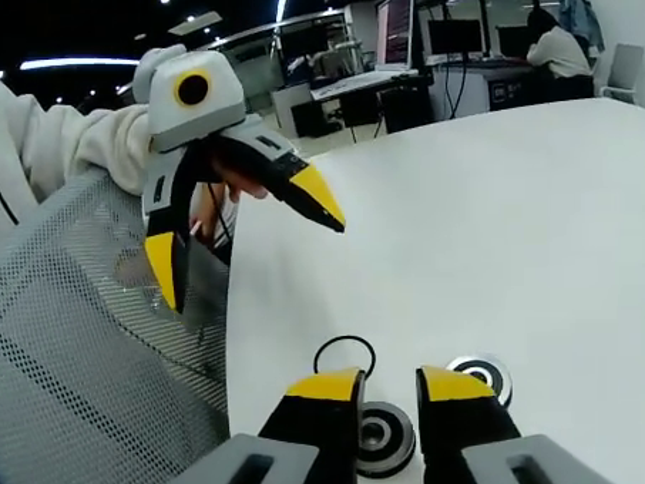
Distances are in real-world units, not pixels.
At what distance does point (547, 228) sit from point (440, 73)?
6.938 ft

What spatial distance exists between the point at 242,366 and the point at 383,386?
11.2cm

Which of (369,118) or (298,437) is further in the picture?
(369,118)

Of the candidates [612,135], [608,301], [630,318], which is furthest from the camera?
[612,135]

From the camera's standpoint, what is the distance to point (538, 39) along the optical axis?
50.32 inches

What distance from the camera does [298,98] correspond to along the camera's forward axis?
3254 millimetres

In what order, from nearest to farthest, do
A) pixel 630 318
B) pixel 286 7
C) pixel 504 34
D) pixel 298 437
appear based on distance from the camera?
pixel 298 437, pixel 630 318, pixel 504 34, pixel 286 7

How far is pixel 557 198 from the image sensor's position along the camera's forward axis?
0.875 feet

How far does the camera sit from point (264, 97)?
4.221m

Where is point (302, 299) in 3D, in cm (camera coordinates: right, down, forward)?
(-1.8, 5.1, 26.5)

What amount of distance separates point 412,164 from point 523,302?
12.12 inches

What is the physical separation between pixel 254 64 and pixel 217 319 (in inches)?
188.37

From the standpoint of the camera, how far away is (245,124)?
0.223 metres

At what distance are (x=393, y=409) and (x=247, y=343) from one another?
0.460 feet

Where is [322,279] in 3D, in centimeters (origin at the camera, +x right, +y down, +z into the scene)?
(0.0, 3.5, 28.0)

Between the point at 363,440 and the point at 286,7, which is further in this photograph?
the point at 286,7

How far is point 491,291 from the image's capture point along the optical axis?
0.206m

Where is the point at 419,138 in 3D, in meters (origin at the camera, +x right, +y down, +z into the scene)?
(0.182, -0.200, 0.536)

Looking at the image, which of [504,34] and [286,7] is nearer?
[504,34]

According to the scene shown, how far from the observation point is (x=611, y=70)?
1142 mm

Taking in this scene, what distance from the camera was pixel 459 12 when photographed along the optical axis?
287.4cm

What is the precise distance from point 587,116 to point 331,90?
2.223 ft

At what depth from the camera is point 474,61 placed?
192.4cm
